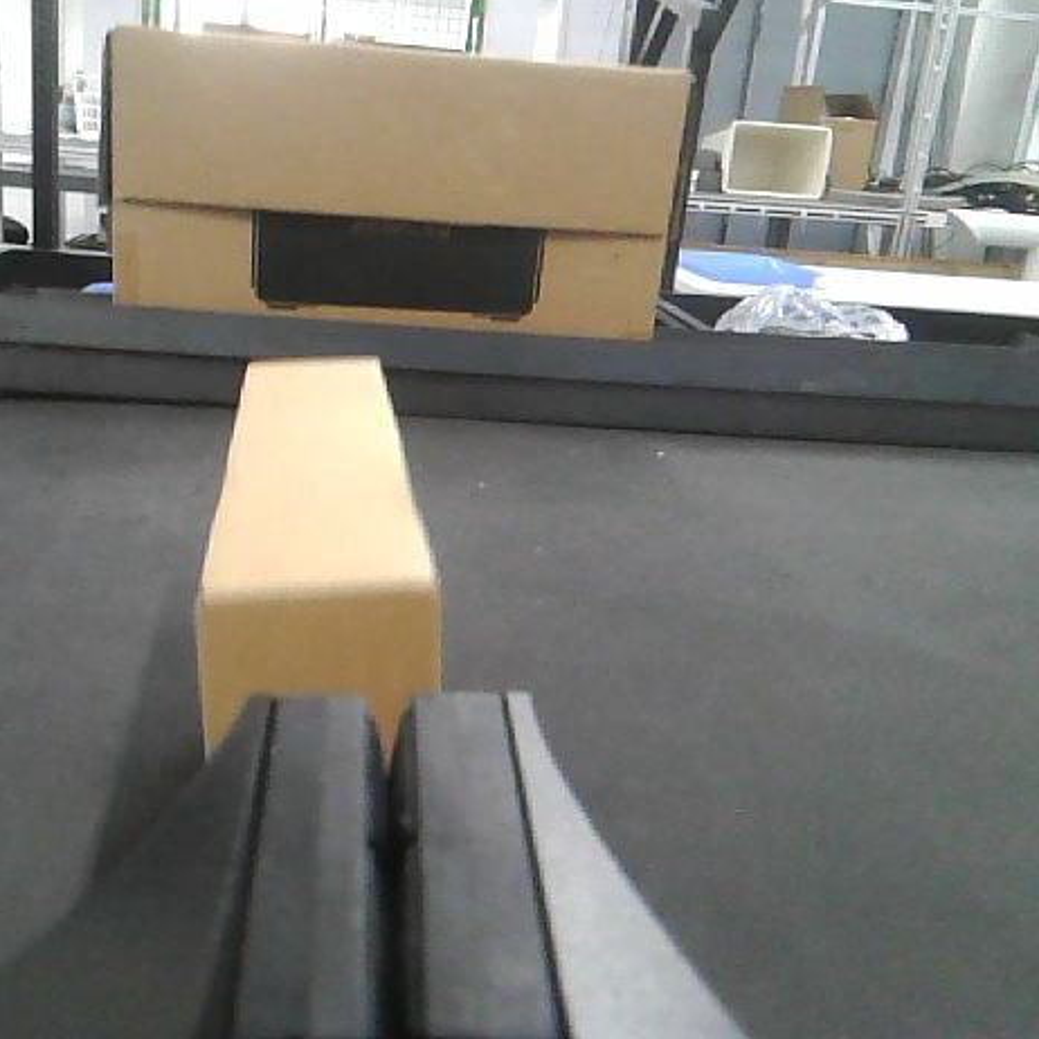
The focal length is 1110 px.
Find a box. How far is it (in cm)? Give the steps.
Location: (320, 183)
Edges: (113, 164), (669, 206)
Size in the image = sqrt((669 - 113)^2 + (206 - 164)^2) = 558 px
True size: about 46.5 cm
Depth = focal length * true size / size in the image = 1110 * 46.5 / 558 = 92.5 cm
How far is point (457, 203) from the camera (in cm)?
93.2
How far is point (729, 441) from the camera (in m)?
0.951
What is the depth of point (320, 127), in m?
0.904
